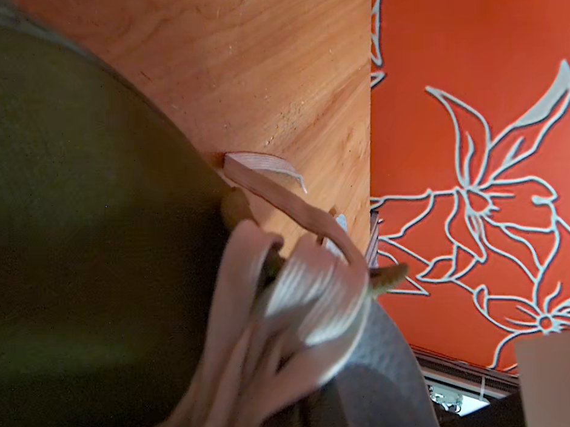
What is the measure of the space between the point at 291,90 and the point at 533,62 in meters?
0.378

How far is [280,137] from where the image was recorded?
0.274 m

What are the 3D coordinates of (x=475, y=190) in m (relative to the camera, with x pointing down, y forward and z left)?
(-0.035, 0.593, -0.284)

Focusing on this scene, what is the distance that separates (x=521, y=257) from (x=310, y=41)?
0.503 metres

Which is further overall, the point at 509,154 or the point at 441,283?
the point at 441,283

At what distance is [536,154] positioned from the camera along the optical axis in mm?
532

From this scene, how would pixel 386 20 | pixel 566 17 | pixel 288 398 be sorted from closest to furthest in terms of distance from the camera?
pixel 288 398
pixel 566 17
pixel 386 20

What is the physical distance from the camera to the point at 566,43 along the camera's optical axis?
0.453 m

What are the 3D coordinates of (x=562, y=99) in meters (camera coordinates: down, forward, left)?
(-0.137, 0.485, -0.353)

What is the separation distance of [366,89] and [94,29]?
39.6 cm

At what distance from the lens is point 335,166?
407 millimetres

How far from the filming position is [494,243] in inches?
24.56

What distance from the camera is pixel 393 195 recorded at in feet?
2.149

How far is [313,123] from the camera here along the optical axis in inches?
12.98

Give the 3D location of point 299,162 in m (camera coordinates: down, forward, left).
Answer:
(-0.039, 0.314, -0.013)

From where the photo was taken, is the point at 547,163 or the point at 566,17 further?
the point at 547,163

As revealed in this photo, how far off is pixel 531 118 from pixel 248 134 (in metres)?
0.451

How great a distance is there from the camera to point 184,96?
17.6 centimetres

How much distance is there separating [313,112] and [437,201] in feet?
1.234

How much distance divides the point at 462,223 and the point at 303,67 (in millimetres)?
442

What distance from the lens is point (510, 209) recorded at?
0.586 metres

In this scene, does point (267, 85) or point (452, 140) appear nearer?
point (267, 85)

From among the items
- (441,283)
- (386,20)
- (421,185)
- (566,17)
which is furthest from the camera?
(441,283)
